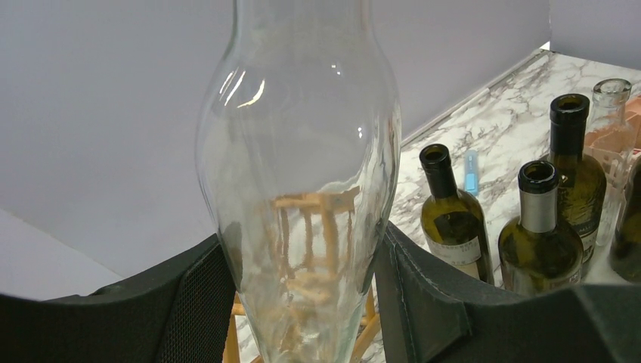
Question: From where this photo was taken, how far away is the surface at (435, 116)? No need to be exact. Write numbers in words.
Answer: Eighty-three centimetres

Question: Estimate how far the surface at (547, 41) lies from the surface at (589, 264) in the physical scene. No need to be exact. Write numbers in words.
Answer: Sixty-five centimetres

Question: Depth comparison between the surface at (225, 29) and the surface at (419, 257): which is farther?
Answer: The surface at (225, 29)

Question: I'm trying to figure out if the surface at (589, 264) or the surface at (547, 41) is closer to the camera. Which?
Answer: The surface at (589, 264)

